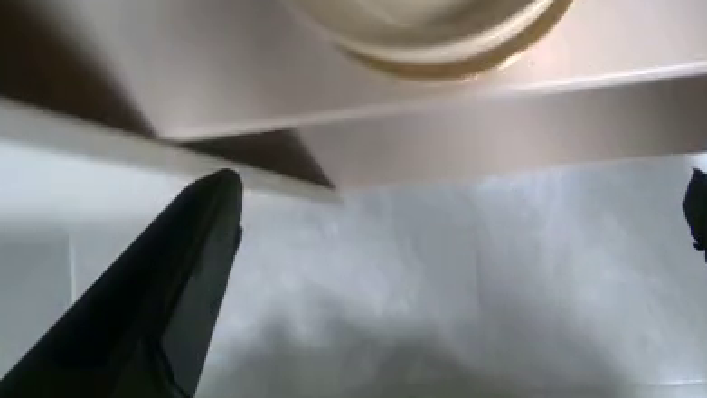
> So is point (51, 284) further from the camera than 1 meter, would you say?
nope
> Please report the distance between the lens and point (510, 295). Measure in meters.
about 0.665 meters
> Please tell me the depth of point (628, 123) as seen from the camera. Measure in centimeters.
about 52.5 centimeters
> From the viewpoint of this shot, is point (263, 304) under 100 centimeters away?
yep
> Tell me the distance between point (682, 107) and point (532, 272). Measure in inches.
about 9.6 inches
